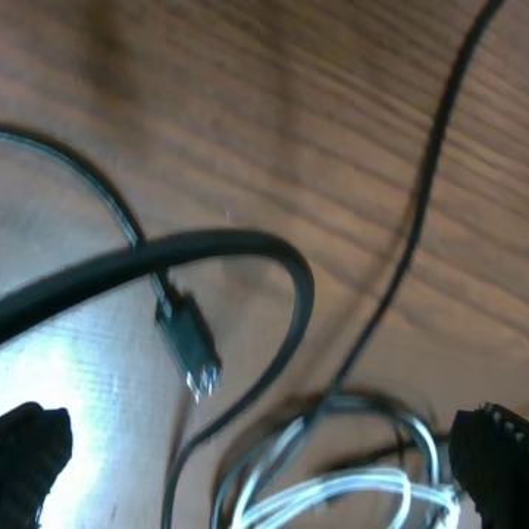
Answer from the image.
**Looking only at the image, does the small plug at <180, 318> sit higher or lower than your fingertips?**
Higher.

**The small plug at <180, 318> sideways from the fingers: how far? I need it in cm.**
3.2 centimeters left.

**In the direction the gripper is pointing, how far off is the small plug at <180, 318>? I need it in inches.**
3.5 inches.

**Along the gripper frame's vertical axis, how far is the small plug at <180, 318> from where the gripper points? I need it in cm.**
2.9 centimeters down.

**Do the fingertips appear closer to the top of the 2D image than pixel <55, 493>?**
Yes.

